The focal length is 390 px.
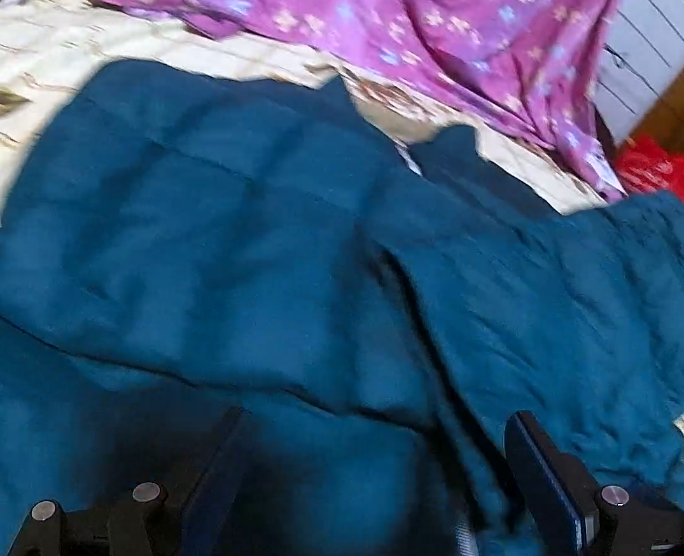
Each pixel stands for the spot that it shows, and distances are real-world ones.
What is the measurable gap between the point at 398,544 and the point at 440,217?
17.8cm

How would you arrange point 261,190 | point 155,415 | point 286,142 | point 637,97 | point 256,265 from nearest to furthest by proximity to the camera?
point 155,415, point 256,265, point 261,190, point 286,142, point 637,97

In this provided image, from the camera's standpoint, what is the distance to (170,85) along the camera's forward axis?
21.5cm

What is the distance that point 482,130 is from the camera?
612mm

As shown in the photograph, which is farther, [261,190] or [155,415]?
[261,190]

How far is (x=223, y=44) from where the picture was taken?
17.75 inches

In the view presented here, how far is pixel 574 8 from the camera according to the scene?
65.4 cm

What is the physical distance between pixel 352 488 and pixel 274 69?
0.47 m

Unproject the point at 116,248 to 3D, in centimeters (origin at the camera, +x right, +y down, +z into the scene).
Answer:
(-10.0, -1.5, 15.3)

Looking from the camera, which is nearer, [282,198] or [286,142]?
[282,198]

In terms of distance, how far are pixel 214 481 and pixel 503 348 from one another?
0.468 ft

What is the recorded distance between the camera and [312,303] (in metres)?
0.17

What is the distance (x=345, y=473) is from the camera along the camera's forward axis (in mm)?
140

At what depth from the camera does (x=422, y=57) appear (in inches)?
30.90

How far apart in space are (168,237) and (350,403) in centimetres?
10.9

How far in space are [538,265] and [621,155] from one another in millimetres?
1328

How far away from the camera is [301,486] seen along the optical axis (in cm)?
13.1

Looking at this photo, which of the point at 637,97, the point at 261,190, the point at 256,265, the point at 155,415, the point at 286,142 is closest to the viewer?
the point at 155,415

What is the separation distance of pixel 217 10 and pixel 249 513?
24.84 inches

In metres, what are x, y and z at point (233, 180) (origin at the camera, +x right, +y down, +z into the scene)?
(-0.058, -0.053, 0.201)

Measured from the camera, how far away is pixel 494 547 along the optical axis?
138mm

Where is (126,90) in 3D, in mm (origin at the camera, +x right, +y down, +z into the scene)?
(-133, -117, 195)

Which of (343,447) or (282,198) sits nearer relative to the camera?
(343,447)
